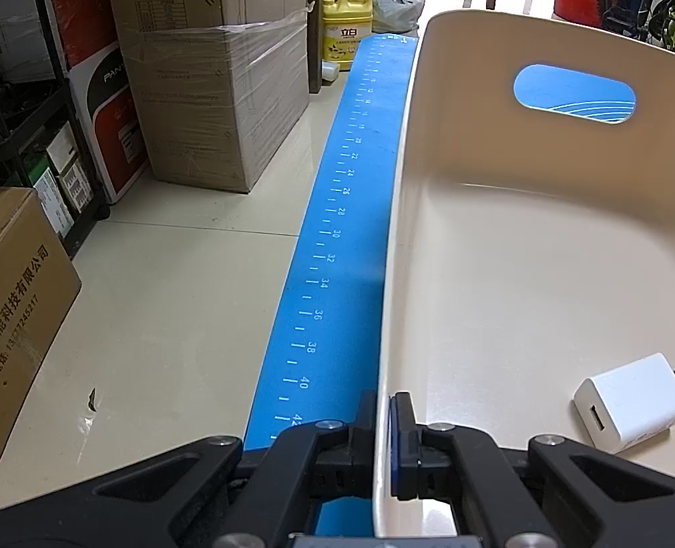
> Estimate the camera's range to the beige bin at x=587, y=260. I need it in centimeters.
27.1cm
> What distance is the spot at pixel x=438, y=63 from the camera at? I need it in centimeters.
25.5cm
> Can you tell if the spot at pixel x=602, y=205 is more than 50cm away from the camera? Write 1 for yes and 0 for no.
0
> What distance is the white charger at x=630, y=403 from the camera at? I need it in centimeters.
18.5cm
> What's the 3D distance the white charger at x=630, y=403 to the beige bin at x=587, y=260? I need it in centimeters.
11.0cm
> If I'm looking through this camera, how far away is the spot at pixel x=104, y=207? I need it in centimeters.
98.2cm
